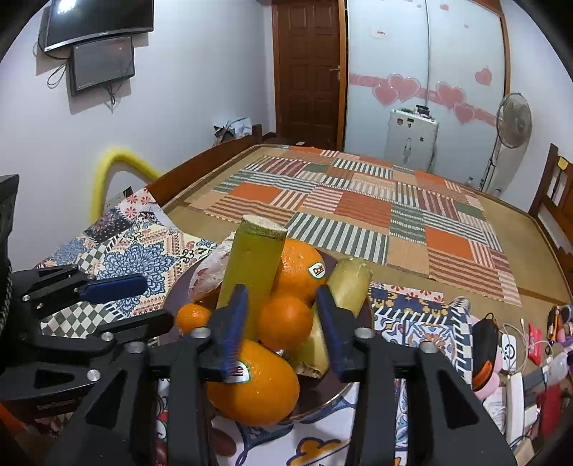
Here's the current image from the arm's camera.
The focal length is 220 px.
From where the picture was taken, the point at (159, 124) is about 119.4 centimetres away.
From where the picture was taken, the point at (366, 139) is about 173.4 centimetres away.
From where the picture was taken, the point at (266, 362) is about 10.1 centimetres away.
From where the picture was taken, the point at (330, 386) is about 13.2 centimetres away.
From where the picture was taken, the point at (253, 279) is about 14.5 centimetres away.
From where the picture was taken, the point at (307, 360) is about 13.1 centimetres away.
